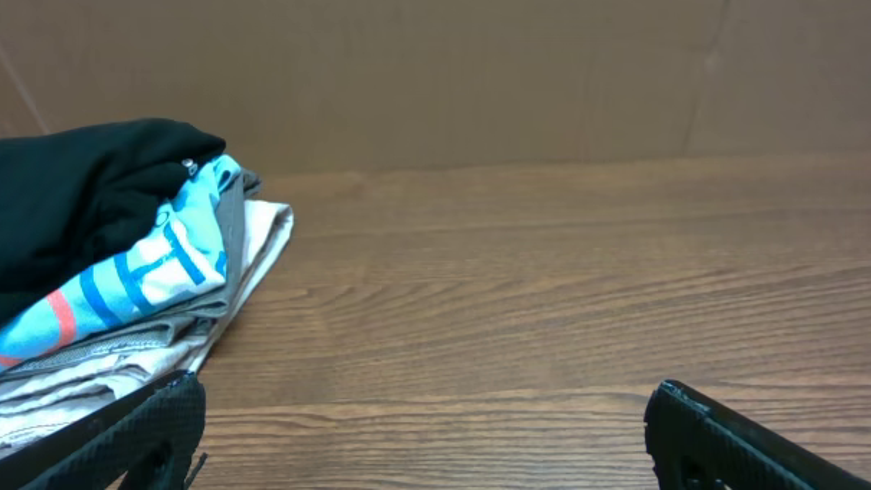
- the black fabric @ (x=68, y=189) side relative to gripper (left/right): left
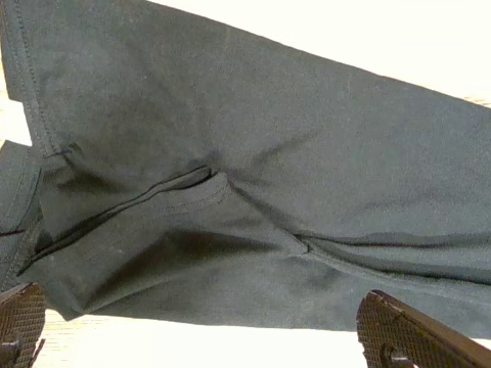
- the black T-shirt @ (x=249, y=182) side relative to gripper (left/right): right
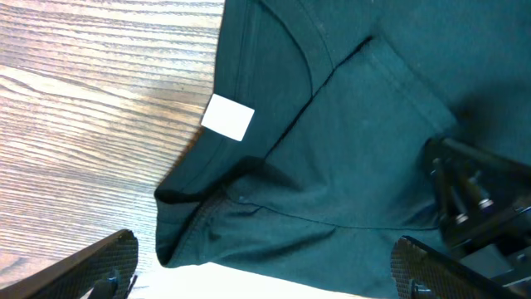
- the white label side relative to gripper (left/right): left
